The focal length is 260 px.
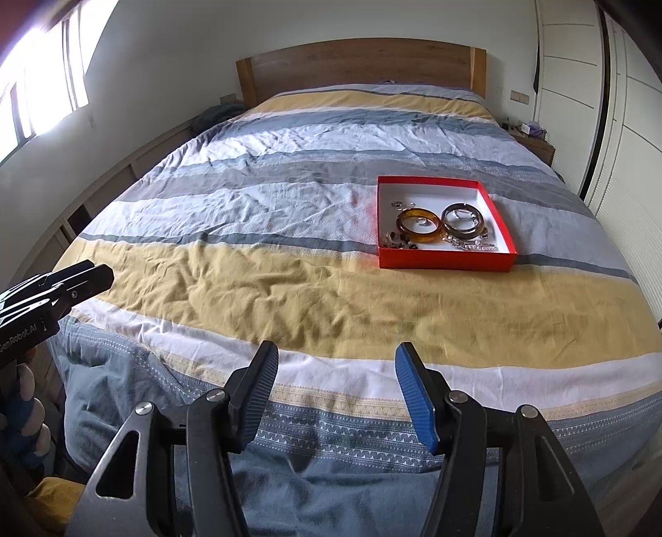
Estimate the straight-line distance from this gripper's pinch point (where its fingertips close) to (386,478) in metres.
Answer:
0.145

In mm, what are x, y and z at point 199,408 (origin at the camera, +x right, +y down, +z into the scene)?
(-45, 41, 67)

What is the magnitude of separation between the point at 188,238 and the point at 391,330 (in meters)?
0.422

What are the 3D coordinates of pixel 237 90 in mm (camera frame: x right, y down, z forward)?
(-835, -1610, 1580)

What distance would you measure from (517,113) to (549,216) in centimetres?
176.2

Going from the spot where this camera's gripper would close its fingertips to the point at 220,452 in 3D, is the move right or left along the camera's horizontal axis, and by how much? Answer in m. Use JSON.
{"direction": "left", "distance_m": 0.032}

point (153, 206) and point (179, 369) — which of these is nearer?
point (179, 369)

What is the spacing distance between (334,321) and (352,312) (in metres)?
0.025

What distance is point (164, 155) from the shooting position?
4.717ft

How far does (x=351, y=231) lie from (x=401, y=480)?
353mm

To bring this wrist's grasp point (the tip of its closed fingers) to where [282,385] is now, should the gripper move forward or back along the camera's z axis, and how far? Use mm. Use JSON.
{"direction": "forward", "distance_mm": 114}

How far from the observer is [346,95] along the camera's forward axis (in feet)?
3.961

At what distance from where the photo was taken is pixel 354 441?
0.661 feet

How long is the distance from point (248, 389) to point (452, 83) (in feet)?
6.671

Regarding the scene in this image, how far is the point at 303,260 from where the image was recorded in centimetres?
37.2

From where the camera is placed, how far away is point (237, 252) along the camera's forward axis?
39.6cm

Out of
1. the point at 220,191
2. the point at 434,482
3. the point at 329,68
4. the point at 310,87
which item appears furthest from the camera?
the point at 310,87

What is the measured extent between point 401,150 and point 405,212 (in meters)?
0.362

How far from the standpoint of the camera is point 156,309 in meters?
0.330

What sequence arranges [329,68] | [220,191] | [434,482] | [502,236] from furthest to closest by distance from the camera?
[329,68] → [220,191] → [502,236] → [434,482]

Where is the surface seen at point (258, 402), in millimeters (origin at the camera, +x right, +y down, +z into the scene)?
(-29, 44, 82)

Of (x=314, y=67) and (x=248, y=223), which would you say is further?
(x=314, y=67)

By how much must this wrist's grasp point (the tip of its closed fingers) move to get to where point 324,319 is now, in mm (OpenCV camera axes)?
(-16, 9, 171)

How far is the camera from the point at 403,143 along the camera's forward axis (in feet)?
2.280

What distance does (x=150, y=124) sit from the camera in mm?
1198

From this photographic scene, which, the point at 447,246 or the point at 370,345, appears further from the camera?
the point at 447,246

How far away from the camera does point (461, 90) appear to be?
1.160 metres
